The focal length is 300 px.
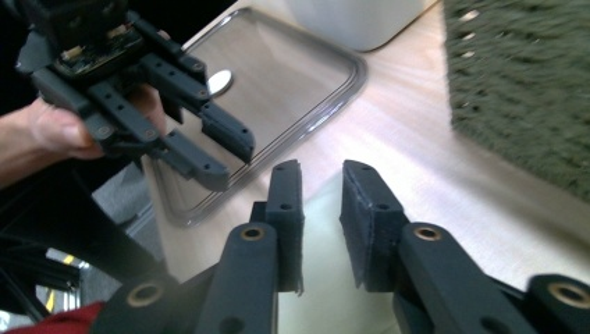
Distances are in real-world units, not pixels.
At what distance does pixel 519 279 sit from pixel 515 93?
0.252 ft

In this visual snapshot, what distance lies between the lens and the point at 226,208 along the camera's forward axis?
0.225m

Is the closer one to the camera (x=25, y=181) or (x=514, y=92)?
(x=514, y=92)

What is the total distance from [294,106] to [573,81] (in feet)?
0.601

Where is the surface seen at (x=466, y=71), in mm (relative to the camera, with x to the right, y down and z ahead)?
(78, -43, 136)

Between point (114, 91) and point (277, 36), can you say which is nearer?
point (114, 91)

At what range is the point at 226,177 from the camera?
0.161m

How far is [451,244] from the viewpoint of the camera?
0.065 meters

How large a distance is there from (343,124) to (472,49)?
4.10 inches

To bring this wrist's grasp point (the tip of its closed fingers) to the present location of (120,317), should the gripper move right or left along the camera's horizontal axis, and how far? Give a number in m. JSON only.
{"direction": "left", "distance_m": 0.038}

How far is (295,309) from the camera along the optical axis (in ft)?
0.525

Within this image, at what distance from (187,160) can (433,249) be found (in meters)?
0.130

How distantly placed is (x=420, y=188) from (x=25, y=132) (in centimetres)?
31.3

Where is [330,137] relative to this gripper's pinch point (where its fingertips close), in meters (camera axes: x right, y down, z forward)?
(0.017, -0.027, 0.107)

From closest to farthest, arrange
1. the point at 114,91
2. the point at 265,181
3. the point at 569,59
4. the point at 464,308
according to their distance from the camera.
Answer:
the point at 464,308 → the point at 569,59 → the point at 114,91 → the point at 265,181

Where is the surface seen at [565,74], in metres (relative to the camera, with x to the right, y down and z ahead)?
(0.091, -0.031, 0.101)

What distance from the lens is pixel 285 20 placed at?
341 mm

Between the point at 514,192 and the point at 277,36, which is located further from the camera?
the point at 277,36

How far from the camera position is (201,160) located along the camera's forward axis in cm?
15.8

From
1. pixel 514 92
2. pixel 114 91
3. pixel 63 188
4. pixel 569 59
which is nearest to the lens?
pixel 569 59

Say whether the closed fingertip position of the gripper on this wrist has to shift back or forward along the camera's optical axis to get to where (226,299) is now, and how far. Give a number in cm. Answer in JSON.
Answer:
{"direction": "back", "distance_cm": 6.2}

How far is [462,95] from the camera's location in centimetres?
14.9

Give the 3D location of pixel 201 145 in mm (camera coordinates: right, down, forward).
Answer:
(-88, -19, 285)

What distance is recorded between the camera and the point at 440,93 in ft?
0.646

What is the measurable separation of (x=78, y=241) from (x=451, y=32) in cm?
46.8

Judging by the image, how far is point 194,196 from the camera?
0.799 feet

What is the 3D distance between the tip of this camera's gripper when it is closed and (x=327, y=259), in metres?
0.073
